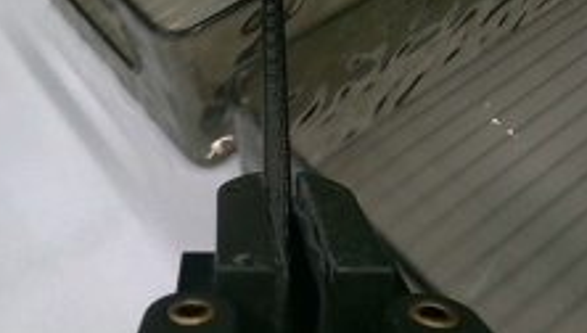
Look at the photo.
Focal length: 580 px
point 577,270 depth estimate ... 21.5 cm
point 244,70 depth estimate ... 20.5 cm
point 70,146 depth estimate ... 24.6 cm
